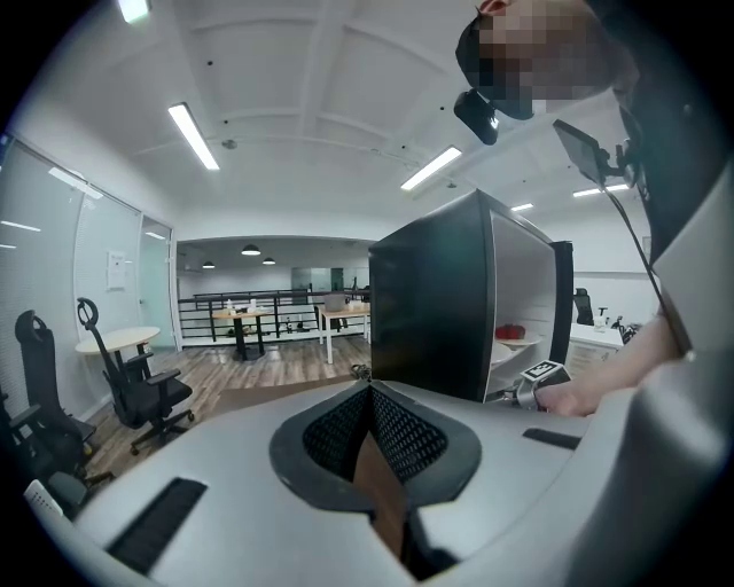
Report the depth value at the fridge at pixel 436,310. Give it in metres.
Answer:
0.26
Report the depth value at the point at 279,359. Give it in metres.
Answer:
2.49
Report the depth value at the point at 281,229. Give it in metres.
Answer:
3.04
